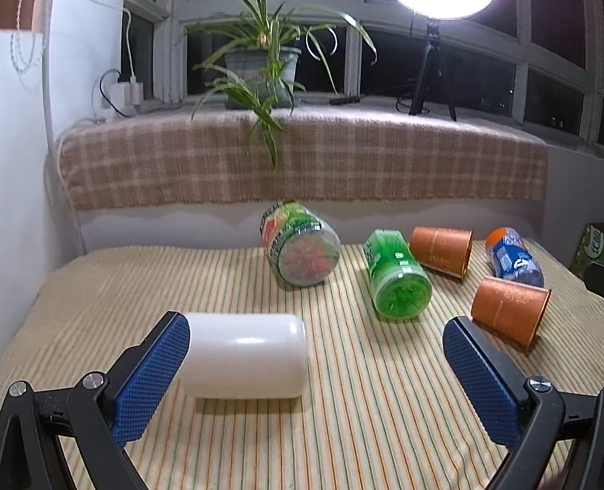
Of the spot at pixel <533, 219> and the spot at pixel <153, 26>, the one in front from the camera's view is the spot at pixel <533, 219>.
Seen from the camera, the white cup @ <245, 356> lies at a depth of 21 cm.
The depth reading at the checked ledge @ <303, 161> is 45 cm.
